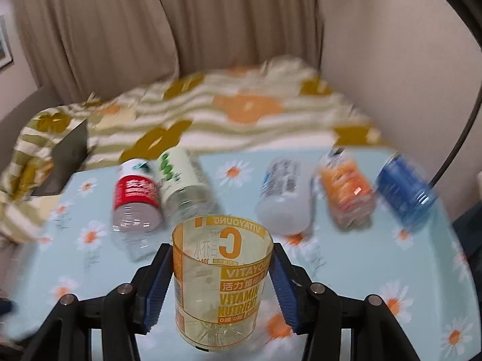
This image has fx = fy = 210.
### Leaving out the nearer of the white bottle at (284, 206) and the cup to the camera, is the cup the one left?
no

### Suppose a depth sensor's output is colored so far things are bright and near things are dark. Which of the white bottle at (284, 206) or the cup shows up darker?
the cup

